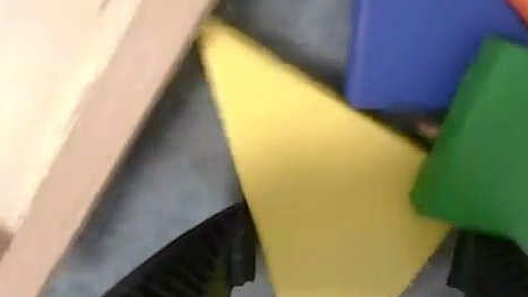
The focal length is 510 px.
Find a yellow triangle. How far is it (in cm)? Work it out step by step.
Pixel: (325, 176)
Endpoints: (252, 212), (423, 159)
Apparent size = sqrt((423 - 252)**2 + (212 - 159)**2) = 179 px
Physical size ~ 3.9 cm
Distance = focal length * physical size / apparent size = 510 * 3.9 / 179 = 11.1 cm
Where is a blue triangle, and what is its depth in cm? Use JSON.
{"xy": [430, 0], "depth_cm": 9.5}
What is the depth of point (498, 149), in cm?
10.0
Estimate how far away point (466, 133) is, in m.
0.098
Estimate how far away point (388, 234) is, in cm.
11.5
